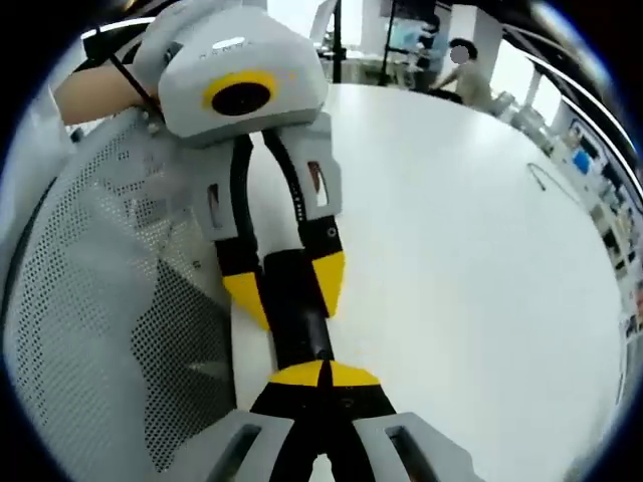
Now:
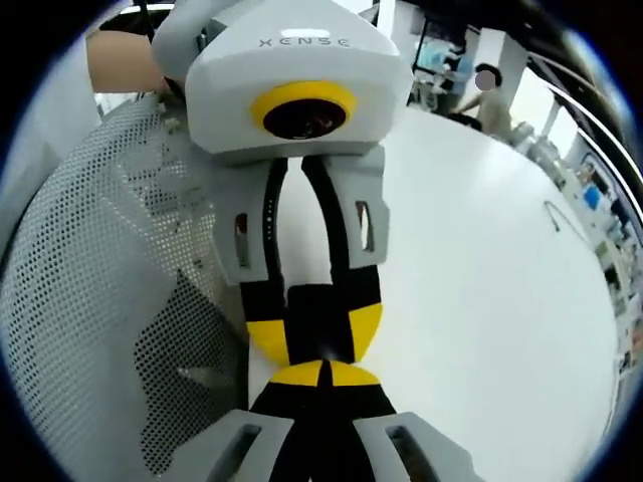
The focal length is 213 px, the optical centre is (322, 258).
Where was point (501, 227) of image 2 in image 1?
[482, 189]
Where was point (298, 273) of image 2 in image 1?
[275, 243]
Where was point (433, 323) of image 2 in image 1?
[414, 282]
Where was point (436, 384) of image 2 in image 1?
[424, 342]
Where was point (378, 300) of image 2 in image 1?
[339, 249]
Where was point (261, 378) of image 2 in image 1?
[243, 345]
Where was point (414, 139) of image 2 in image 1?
[388, 115]
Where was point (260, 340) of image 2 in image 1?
[238, 302]
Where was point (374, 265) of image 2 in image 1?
[330, 216]
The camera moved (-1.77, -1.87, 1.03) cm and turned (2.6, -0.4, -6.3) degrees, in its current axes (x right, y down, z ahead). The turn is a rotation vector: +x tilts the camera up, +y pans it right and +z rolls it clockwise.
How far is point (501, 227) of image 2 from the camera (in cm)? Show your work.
Match in image 1: (482, 189)
Lens distortion: too large to triangulate
Depth by eye ≈ 23.3 cm
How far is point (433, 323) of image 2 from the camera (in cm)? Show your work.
Match in image 1: (414, 282)
Lens distortion: too large to triangulate
Depth by eye ≈ 15.6 cm
